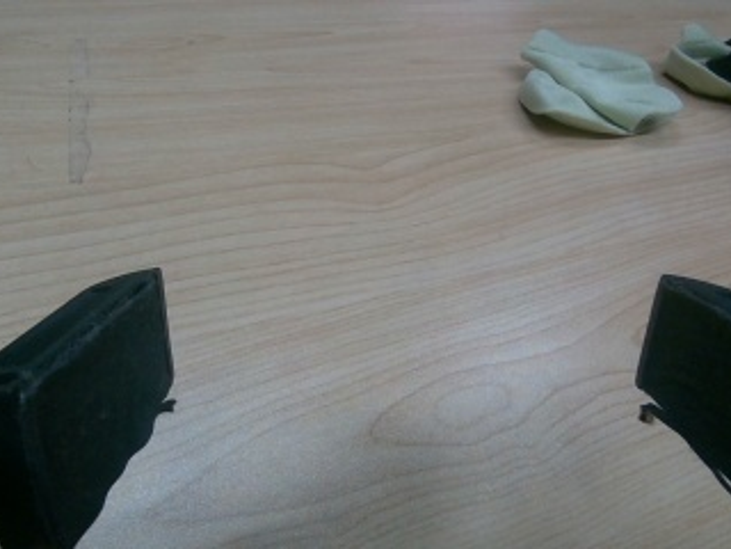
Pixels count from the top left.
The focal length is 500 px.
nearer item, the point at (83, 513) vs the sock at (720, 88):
the point at (83, 513)
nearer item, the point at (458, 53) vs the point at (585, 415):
the point at (585, 415)
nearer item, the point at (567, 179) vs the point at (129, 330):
the point at (129, 330)
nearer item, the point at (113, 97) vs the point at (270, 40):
the point at (113, 97)
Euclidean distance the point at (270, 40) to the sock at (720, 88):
288 millimetres
